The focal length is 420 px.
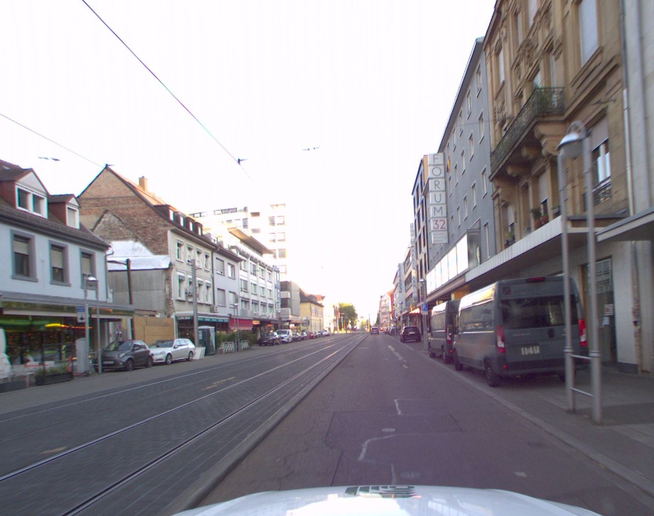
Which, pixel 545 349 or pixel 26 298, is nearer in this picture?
pixel 545 349

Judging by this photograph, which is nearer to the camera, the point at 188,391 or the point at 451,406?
the point at 451,406

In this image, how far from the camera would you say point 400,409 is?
7.36m

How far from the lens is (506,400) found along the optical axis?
7.66 metres

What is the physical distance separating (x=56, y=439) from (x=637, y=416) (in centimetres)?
853

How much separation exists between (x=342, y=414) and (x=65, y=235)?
74.6ft

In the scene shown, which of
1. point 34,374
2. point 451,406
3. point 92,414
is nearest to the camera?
point 451,406

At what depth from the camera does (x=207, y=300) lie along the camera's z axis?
1728 inches

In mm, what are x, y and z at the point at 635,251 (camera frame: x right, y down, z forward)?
(7654, -184, 9869)

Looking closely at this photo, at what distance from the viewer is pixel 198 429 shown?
6301 millimetres

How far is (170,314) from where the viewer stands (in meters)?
35.9

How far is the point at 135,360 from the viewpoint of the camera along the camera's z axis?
22438mm

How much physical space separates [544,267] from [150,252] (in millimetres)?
31114

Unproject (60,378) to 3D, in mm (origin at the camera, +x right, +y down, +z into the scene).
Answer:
(-10159, 4693, 17098)

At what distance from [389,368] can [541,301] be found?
7.26 m

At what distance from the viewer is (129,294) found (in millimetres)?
36295

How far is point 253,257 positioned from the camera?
60.7 metres

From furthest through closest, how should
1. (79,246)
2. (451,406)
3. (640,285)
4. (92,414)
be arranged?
(79,246)
(640,285)
(92,414)
(451,406)

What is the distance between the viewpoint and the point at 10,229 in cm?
2162

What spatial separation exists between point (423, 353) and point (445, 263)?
12494mm

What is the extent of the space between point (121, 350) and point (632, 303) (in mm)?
21524

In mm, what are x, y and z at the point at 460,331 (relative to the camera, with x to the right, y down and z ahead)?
(4415, 2372, 13343)

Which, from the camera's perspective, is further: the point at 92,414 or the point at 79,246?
the point at 79,246
